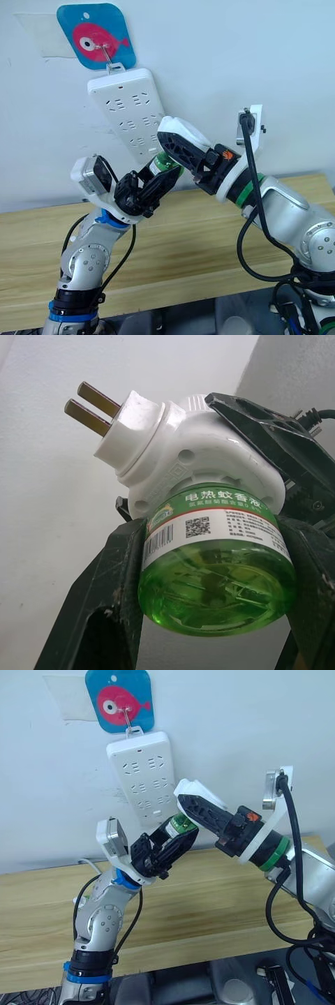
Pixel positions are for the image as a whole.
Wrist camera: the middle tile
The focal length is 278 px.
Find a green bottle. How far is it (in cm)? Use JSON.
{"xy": [217, 565], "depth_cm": 6.4}
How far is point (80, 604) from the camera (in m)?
0.060
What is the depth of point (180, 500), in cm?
7.9
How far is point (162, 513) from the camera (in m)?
0.078
